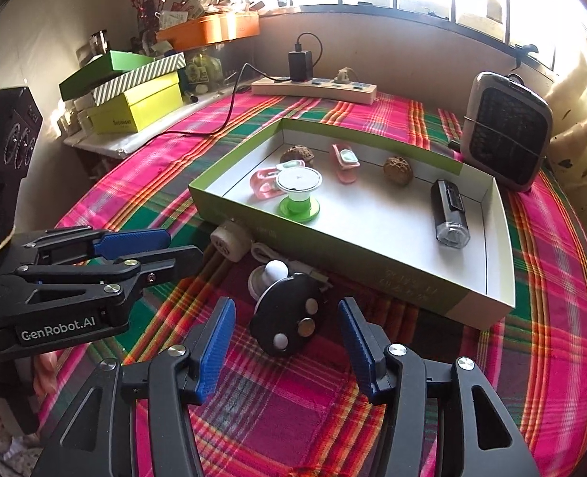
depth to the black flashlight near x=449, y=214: 16cm
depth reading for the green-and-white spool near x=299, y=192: 16cm
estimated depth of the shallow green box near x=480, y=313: 11cm
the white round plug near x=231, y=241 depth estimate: 15cm
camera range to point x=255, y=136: 22cm
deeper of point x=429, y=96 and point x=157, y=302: point x=429, y=96
